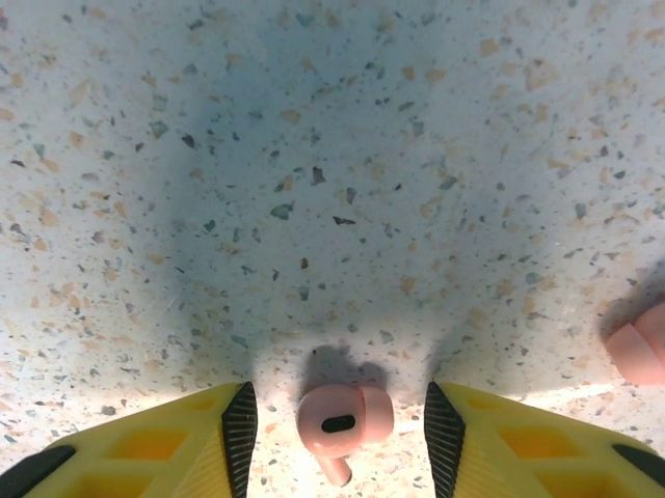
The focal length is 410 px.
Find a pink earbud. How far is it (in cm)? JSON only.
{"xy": [340, 417], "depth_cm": 8.5}
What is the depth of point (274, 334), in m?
0.090
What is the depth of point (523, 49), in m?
0.066
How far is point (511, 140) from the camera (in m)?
0.072
